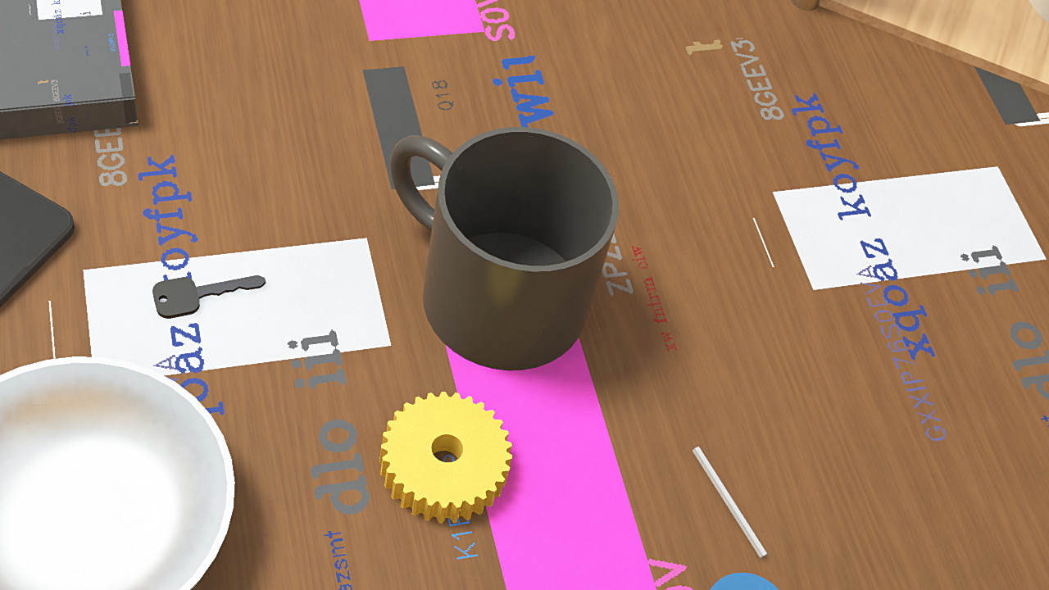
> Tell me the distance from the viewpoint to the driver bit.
0.684m
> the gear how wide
0.058m
